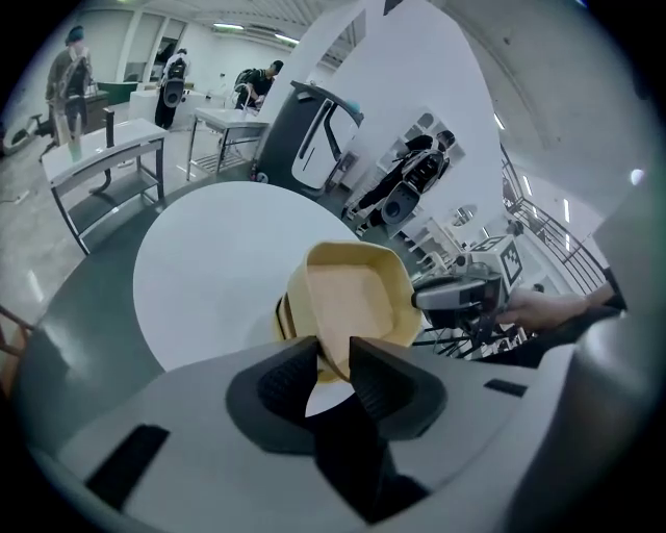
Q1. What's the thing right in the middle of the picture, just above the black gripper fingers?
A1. It's an open, pale yellow container with rounded corners.

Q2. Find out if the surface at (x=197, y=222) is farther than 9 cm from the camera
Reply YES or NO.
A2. YES.

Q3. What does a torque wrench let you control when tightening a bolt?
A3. How much torque is applied

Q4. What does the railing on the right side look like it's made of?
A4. The railing looks like it's made of metal.

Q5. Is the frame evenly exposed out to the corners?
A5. No, the corners are black.

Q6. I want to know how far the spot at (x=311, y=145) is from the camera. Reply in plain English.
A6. In this image, the depth of the spot at (x=311, y=145) is roughly 116.4 cm.

